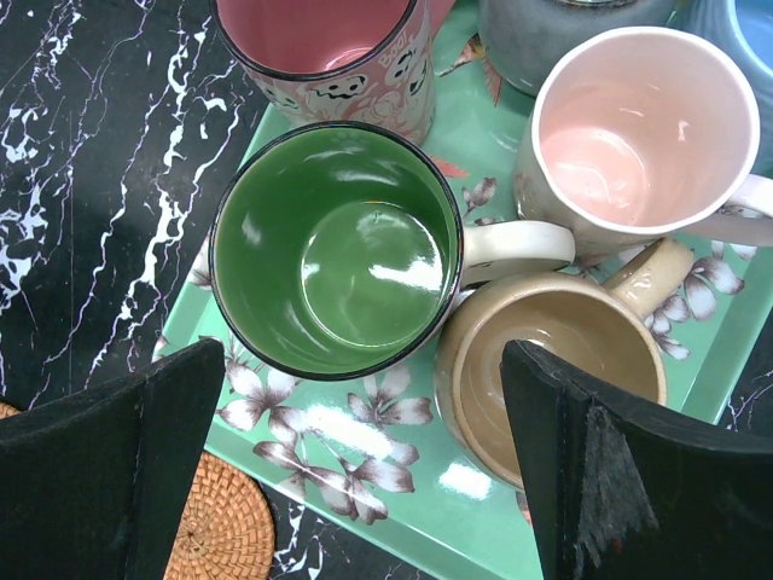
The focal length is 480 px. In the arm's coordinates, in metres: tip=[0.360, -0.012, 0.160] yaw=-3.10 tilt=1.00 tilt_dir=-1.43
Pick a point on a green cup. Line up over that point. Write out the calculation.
Green cup: pixel (342, 250)
Going straight down, the gripper lands at: (400, 347)
Gap right in the picture ≈ -0.035 m
Gap up in the picture ≈ 0.056 m
Picture right, in the arm's axes = (cos(yaw), sin(yaw)) = (cos(-3.10), sin(-3.10)) = (-0.999, -0.042)
Picture up, in the arm's axes = (-sin(yaw), cos(yaw)) = (0.042, -0.999)
Move = gap right * picture right + gap up * picture up = -0.035 * (-0.999, -0.042) + 0.056 * (0.042, -0.999) = (0.037, -0.054) m
New position = tip + move = (0.360, -0.012) + (0.037, -0.054) = (0.397, -0.066) m
Distance to move = sqrt(0.037^2 + (-0.054)^2) = 0.065 m
Lined up to begin with (within 0.02 m)? 0.065 >= 0.02, so no
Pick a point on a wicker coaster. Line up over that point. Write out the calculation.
Wicker coaster: pixel (224, 543)
Going straight down, the gripper lands at: (400, 347)
Gap right in the picture ≈ -0.112 m
Gap up in the picture ≈ -0.121 m
Picture right, in the arm's axes = (cos(yaw), sin(yaw)) = (cos(-3.10), sin(-3.10)) = (-0.999, -0.042)
Picture up, in the arm's axes = (-sin(yaw), cos(yaw)) = (0.042, -0.999)
Move = gap right * picture right + gap up * picture up = -0.112 * (-0.999, -0.042) + (-0.121) * (0.042, -0.999) = (0.107, 0.126) m
New position = tip + move = (0.360, -0.012) + (0.107, 0.126) = (0.467, 0.114) m
Distance to move = sqrt(0.107^2 + 0.126^2) = 0.165 m
Lined up to begin with (within 0.02 m)? 0.165 >= 0.02, so no
